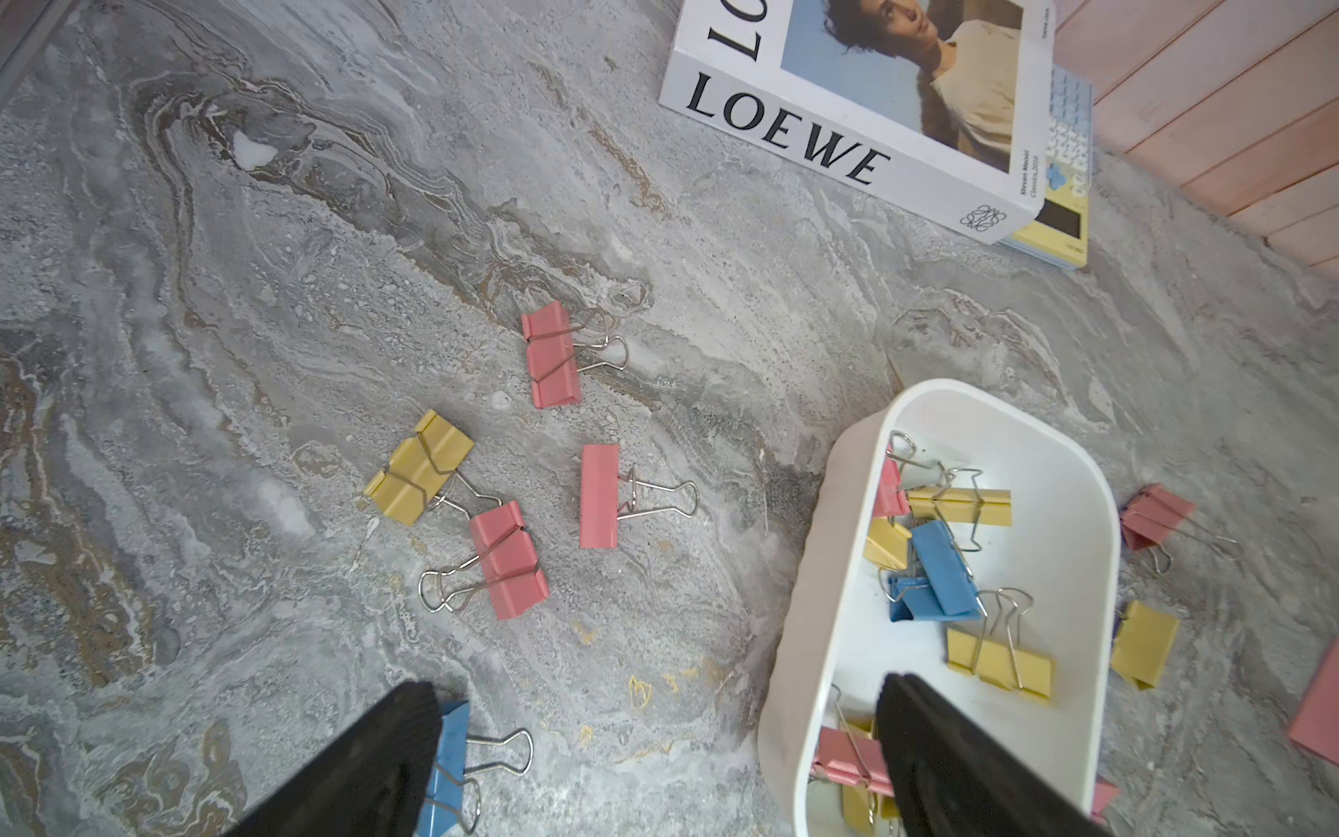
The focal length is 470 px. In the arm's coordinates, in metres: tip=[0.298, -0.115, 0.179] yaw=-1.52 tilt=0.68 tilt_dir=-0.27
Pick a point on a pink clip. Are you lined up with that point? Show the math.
Pink clip: at (504, 545)
Where the gripper would land, going straight down: (583, 583)
Gap right in the picture: about -0.041 m
Gap up in the picture: about 0.021 m
Picture right, in the arm's axes = (cos(yaw), sin(yaw)) = (cos(-1.52), sin(-1.52)) = (0.051, -0.999)
Picture up, in the arm's axes = (-sin(yaw), cos(yaw)) = (0.999, 0.051)
Move = gap right * picture right + gap up * picture up = -0.041 * (0.051, -0.999) + 0.021 * (0.999, 0.051) = (0.019, 0.042) m
Target = tip + move = (0.298, -0.115) + (0.019, 0.042) = (0.317, -0.073) m
Distance to move = sqrt(0.019^2 + 0.042^2) = 0.046 m
Lined up (within 0.02 m)? 0.046 >= 0.02, so no
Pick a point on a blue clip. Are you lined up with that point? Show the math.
Blue clip: at (946, 568)
Where the gripper would land, going straight down: (583, 583)
Gap right in the picture: about 0.212 m
Gap up in the picture: about 0.004 m
Picture right, in the arm's axes = (cos(yaw), sin(yaw)) = (cos(-1.52), sin(-1.52)) = (0.051, -0.999)
Picture up, in the arm's axes = (-sin(yaw), cos(yaw)) = (0.999, 0.051)
Move = gap right * picture right + gap up * picture up = 0.212 * (0.051, -0.999) + 0.004 * (0.999, 0.051) = (0.015, -0.212) m
Target = tip + move = (0.298, -0.115) + (0.015, -0.212) = (0.313, -0.327) m
Distance to move = sqrt(0.015^2 + (-0.212)^2) = 0.213 m
Lined up (within 0.02 m)? 0.213 >= 0.02, so no
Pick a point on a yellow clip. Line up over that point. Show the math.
Yellow clip: at (1146, 635)
Where the gripper would land, going straight down: (583, 583)
Gap right in the picture: about 0.383 m
Gap up in the picture: about -0.044 m
Picture right, in the arm's axes = (cos(yaw), sin(yaw)) = (cos(-1.52), sin(-1.52)) = (0.051, -0.999)
Picture up, in the arm's axes = (-sin(yaw), cos(yaw)) = (0.999, 0.051)
Move = gap right * picture right + gap up * picture up = 0.383 * (0.051, -0.999) + (-0.044) * (0.999, 0.051) = (-0.024, -0.385) m
Target = tip + move = (0.298, -0.115) + (-0.024, -0.385) = (0.274, -0.500) m
Distance to move = sqrt((-0.024)^2 + (-0.385)^2) = 0.386 m
Already lined up (within 0.02 m)? 0.386 >= 0.02, so no
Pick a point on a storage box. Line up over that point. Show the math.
Storage box: at (899, 97)
Where the gripper would land, going straight down: (583, 583)
Gap right in the picture: about 0.193 m
Gap up in the picture: about 0.282 m
Picture right, in the arm's axes = (cos(yaw), sin(yaw)) = (cos(-1.52), sin(-1.52)) = (0.051, -0.999)
Picture up, in the arm's axes = (-sin(yaw), cos(yaw)) = (0.999, 0.051)
Move = gap right * picture right + gap up * picture up = 0.193 * (0.051, -0.999) + 0.282 * (0.999, 0.051) = (0.292, -0.178) m
Target = tip + move = (0.298, -0.115) + (0.292, -0.178) = (0.590, -0.293) m
Distance to move = sqrt(0.292^2 + (-0.178)^2) = 0.342 m
Already lined up (within 0.02 m)? 0.342 >= 0.02, so no
